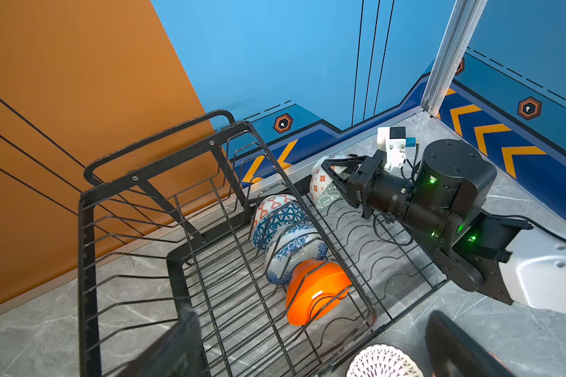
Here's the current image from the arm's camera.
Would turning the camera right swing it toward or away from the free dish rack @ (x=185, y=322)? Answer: away from
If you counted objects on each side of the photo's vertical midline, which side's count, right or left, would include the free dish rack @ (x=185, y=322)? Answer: left
